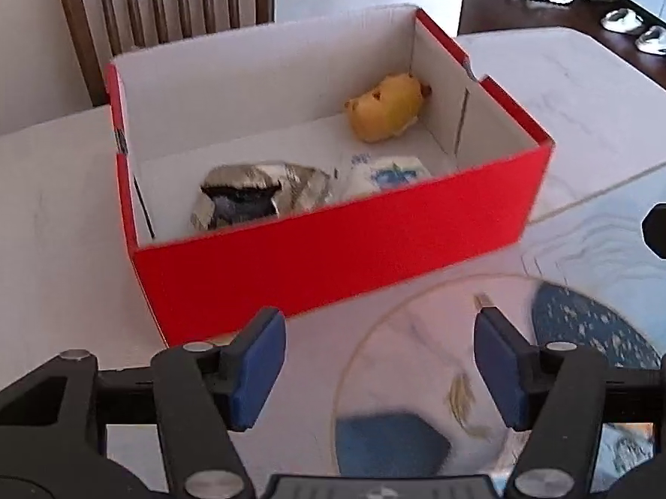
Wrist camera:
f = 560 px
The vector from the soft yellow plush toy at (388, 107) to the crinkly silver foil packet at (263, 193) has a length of sixteen centimetres.
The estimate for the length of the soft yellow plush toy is eight centimetres.
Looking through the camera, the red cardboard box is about thirty-three centimetres away.
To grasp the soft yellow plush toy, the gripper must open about five centimetres.
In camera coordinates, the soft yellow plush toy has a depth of forty-nine centimetres.
